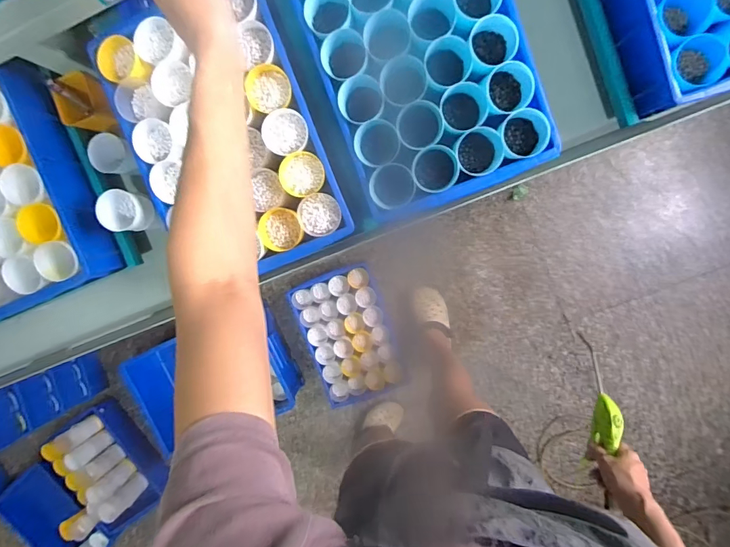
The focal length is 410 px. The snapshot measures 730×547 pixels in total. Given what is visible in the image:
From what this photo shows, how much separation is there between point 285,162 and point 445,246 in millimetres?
766

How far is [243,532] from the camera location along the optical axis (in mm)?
211

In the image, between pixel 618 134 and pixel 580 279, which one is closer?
pixel 618 134

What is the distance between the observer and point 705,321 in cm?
121.2

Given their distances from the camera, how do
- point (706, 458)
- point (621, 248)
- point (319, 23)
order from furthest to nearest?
point (706, 458)
point (621, 248)
point (319, 23)

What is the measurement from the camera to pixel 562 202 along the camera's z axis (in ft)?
3.983

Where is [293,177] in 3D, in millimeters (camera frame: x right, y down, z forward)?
(-105, -141, 605)

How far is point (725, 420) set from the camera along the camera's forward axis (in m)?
1.237

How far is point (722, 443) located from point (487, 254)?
913mm

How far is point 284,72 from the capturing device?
22.73 inches

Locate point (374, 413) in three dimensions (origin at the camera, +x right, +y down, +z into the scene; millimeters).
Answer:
(33, 476, 1392)

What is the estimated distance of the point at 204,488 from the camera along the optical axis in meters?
0.229

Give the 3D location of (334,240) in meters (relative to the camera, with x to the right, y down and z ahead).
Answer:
(-0.046, -0.049, 0.609)

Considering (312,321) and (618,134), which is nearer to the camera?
(618,134)

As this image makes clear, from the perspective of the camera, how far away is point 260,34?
1.895ft

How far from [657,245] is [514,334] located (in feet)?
1.597

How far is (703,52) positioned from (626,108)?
10.2cm

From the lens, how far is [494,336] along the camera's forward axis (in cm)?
128.1

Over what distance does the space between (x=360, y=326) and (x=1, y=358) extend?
3.264 feet

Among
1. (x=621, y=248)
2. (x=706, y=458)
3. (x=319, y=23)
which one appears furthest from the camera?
(x=706, y=458)

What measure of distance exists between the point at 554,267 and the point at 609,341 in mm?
286

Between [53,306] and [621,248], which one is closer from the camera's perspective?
[621,248]

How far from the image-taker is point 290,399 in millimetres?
1257
